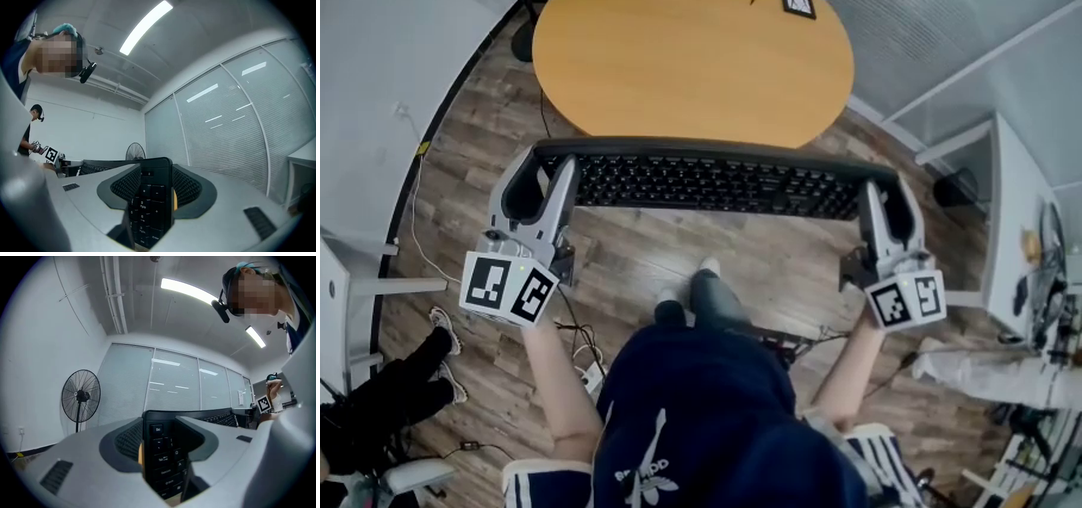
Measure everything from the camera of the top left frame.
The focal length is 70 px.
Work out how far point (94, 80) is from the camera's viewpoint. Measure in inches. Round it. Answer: 41 in
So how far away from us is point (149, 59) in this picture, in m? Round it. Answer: 1.12 m
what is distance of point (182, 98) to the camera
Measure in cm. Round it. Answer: 71 cm
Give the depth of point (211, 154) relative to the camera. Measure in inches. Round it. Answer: 19 in
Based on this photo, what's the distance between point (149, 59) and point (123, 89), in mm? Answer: 785 mm
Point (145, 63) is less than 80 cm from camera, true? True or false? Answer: false
